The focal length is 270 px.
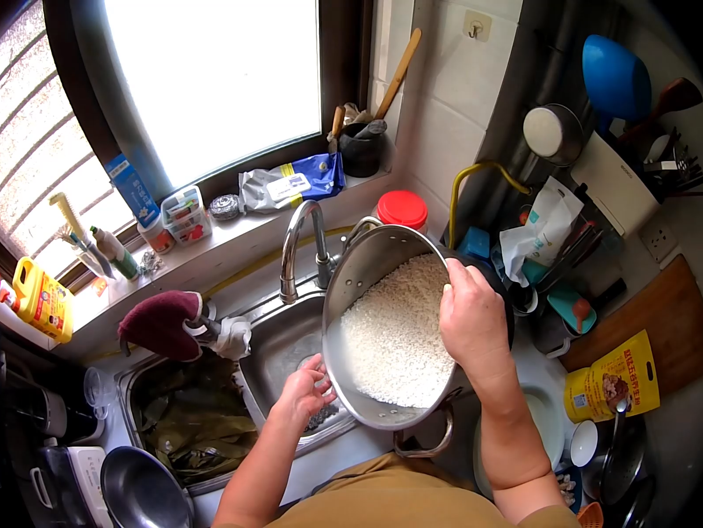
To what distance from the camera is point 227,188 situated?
0.581 metres

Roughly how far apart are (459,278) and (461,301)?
27 millimetres

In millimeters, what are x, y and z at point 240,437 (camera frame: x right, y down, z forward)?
(-254, 401, 496)

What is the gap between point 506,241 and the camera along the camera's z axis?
538mm

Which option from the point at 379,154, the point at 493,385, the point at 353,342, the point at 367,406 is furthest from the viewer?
the point at 379,154

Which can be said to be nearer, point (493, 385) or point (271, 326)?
point (493, 385)

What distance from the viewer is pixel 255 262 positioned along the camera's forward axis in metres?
0.666

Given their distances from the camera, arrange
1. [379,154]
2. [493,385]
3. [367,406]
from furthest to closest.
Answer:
[379,154] → [367,406] → [493,385]

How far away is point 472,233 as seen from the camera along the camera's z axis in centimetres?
63.7

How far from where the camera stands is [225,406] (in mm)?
552

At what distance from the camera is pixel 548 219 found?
448mm

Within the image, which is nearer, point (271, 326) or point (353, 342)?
point (353, 342)

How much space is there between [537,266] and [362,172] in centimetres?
49.6

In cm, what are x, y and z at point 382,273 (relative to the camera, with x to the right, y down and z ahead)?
(6.4, 1.9, 56.2)

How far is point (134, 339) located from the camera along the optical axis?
0.329 metres

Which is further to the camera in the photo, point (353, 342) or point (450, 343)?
point (353, 342)

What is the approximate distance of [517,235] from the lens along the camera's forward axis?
512mm

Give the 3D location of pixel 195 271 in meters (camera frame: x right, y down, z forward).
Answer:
(-0.364, 0.016, 0.559)

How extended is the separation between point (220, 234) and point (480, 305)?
55.7cm

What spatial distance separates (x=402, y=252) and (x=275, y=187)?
1.086 feet

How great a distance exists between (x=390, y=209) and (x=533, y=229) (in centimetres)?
32.5

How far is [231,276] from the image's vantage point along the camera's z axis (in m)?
0.632

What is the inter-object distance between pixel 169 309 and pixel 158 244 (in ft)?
0.716
